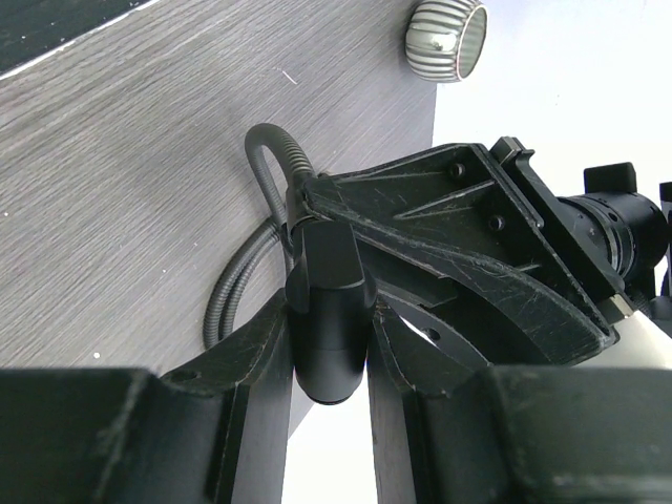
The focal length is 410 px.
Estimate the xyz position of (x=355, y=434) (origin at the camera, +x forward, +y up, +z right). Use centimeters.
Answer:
(75.6, -33.7, 3.3)

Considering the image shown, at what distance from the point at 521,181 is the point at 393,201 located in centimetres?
6.0

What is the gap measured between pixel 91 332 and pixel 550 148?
68.1cm

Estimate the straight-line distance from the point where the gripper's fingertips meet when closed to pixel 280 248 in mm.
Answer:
320

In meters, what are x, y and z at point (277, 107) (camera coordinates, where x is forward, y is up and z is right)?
(0.366, 0.128, -0.053)

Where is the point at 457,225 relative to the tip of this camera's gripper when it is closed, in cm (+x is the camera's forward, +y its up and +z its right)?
(1.9, 2.9, 5.2)

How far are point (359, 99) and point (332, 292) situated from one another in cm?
42.3

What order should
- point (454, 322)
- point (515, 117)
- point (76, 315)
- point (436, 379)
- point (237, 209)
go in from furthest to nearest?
point (515, 117) > point (237, 209) > point (76, 315) > point (454, 322) > point (436, 379)

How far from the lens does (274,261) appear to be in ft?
1.520

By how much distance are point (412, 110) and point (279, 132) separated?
0.443m

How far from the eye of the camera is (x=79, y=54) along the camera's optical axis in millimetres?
221

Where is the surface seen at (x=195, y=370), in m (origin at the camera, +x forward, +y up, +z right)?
(0.076, -0.022, -0.026)

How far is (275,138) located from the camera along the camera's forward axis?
20.7cm

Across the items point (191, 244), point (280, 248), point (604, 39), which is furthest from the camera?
point (604, 39)

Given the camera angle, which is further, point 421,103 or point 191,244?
point 421,103

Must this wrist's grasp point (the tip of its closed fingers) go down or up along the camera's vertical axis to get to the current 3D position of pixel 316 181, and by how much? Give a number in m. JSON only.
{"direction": "up", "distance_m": 0.045}

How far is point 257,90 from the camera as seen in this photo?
0.339m

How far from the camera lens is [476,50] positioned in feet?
1.673

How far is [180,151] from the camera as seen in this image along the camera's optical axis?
0.300m

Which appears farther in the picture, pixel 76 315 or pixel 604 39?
pixel 604 39

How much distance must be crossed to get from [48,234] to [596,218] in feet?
0.994

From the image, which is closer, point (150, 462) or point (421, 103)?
point (150, 462)

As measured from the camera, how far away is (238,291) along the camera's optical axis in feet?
1.354

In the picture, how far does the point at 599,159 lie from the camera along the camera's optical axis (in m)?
0.633

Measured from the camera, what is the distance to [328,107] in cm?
42.9

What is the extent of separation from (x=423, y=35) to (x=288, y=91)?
183 millimetres

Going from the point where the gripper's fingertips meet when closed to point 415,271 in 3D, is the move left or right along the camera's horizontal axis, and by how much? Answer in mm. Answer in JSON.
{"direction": "right", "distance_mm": 38}
